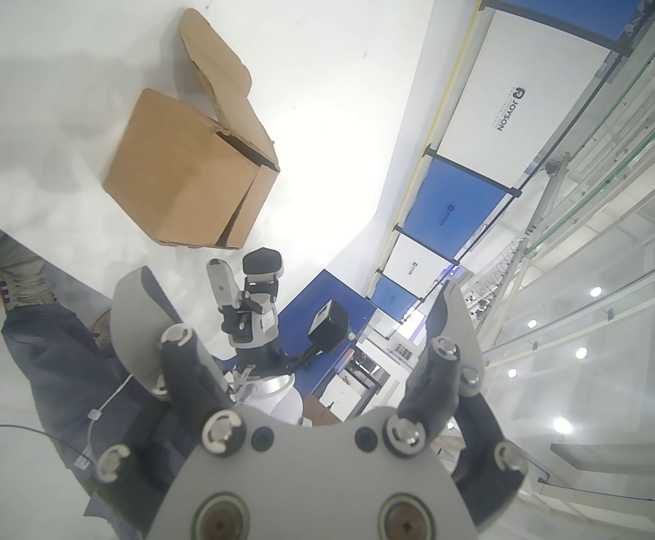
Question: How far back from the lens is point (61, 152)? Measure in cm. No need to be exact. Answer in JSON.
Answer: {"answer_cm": 15}

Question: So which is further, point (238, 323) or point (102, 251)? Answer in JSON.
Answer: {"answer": "point (238, 323)"}

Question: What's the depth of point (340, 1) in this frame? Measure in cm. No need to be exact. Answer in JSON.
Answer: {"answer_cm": 24}

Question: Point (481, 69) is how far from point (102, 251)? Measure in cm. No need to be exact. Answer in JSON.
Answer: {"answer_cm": 331}

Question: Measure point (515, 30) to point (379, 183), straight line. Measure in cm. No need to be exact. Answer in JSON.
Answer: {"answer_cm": 267}

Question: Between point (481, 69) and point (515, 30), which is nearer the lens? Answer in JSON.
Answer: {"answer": "point (515, 30)"}

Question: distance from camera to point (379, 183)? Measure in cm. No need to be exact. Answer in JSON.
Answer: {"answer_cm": 65}

